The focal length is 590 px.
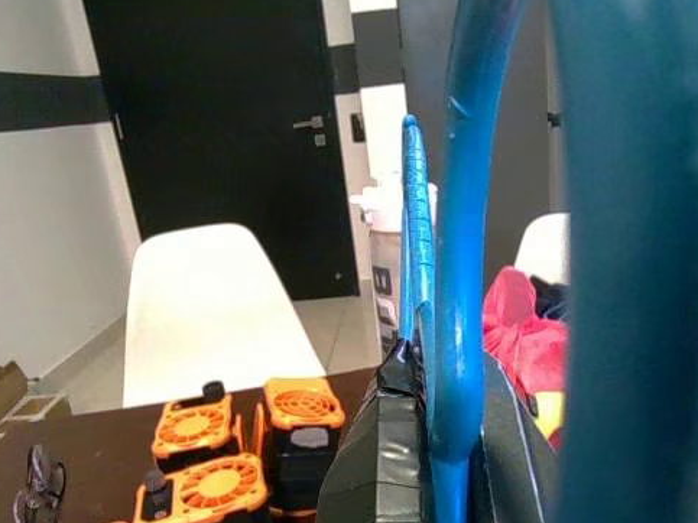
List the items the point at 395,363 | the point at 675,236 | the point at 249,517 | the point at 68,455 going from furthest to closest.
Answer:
1. the point at 68,455
2. the point at 249,517
3. the point at 395,363
4. the point at 675,236

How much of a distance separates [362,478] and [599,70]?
0.050m

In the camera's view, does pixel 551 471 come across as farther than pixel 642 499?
Yes

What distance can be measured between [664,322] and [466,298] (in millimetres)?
31

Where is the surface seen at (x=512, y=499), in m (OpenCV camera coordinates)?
(0.018, 0.026, 0.062)

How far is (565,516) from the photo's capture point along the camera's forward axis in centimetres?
4.7

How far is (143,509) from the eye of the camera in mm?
382

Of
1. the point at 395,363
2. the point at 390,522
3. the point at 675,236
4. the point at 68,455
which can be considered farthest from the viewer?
the point at 68,455

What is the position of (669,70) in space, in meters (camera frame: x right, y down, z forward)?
(0.022, -0.013, 0.038)

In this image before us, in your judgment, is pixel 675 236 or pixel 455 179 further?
pixel 455 179

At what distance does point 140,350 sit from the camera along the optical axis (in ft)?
3.767

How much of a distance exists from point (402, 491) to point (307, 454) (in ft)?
1.313

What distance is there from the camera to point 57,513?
51.5 centimetres

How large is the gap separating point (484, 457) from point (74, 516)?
55.3 cm

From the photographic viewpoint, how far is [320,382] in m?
0.509

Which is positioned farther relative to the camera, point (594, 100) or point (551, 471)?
point (551, 471)

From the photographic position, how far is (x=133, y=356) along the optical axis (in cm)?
114.6

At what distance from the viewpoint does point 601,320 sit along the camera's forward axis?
4.3 centimetres

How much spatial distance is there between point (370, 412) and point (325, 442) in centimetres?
38.9

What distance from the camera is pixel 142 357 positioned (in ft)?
3.757

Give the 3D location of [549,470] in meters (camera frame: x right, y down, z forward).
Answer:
(0.023, 0.024, 0.066)

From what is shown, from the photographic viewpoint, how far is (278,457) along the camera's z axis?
0.445 metres
